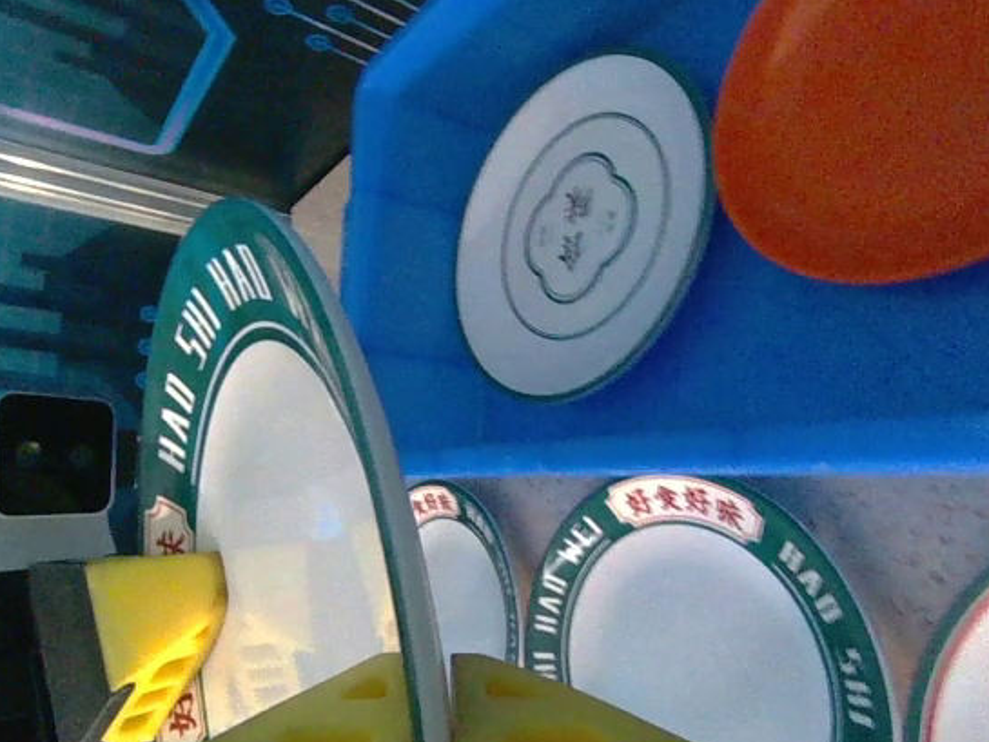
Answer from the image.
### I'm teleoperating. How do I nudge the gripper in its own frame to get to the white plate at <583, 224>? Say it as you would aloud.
Seven centimetres right / one centimetre up / thirty centimetres forward

